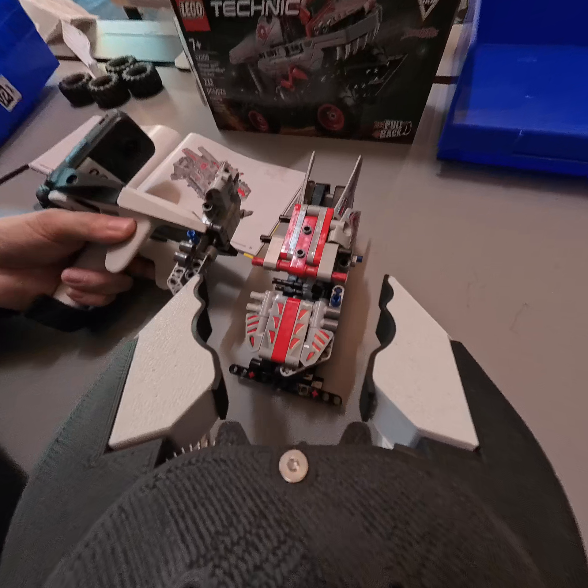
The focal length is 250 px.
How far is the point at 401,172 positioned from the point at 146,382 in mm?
314

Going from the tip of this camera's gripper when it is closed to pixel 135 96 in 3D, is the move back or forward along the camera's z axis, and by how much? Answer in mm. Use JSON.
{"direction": "forward", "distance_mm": 261}

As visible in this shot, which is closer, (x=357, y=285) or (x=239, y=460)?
(x=239, y=460)

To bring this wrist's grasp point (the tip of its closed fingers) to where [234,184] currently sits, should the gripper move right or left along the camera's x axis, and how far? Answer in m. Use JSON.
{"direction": "left", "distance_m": 0.042}

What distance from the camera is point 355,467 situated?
0.049 metres

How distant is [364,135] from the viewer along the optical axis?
0.304m

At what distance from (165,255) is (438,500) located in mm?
239

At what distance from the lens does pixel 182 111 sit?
1.253 feet

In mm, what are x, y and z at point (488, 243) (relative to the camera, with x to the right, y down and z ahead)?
(183, -48, 232)

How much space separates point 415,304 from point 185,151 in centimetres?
33.7

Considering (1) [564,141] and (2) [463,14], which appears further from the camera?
(2) [463,14]

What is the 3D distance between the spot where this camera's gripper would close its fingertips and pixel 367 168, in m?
0.210

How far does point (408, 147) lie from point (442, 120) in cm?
6.4

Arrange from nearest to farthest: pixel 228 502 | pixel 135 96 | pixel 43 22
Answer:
pixel 228 502 → pixel 135 96 → pixel 43 22

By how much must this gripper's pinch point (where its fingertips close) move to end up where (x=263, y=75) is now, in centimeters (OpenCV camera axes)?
(-3.4, -22.9, 12.2)

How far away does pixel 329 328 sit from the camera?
142 mm

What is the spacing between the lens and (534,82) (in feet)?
1.051

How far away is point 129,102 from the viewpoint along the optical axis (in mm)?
409

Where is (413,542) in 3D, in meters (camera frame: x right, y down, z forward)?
(0.020, 0.041, 0.041)

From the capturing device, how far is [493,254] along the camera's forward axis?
22.6cm

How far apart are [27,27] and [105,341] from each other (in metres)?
0.568

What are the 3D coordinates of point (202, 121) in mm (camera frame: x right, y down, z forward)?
(-135, -255, 365)

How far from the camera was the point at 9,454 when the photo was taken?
0.195m

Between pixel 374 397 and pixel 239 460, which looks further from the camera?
pixel 374 397

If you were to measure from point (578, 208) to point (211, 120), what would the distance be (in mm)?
450

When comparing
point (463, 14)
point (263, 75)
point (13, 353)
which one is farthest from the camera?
point (463, 14)

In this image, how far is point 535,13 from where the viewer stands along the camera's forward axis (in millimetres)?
331
